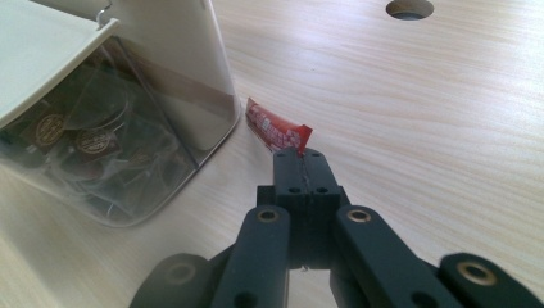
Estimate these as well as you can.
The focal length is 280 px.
does point (103, 55) exceed 17 cm in distance from the camera no
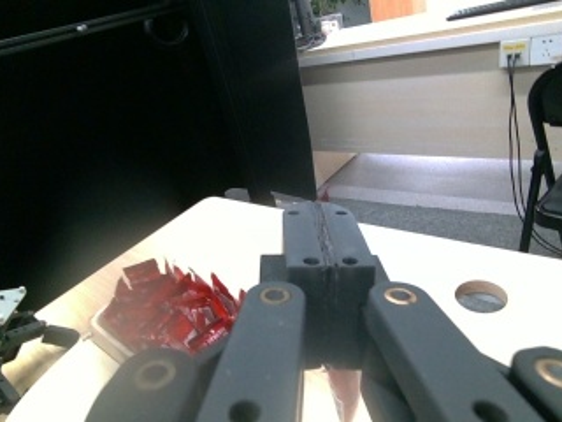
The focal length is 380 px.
does point (411, 250) exceed 20 cm in distance from the camera yes
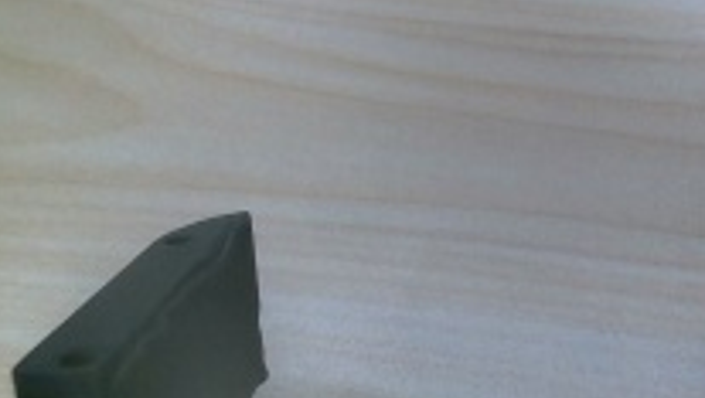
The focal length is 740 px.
does point (328, 365) exceed 9 cm in distance from the camera yes
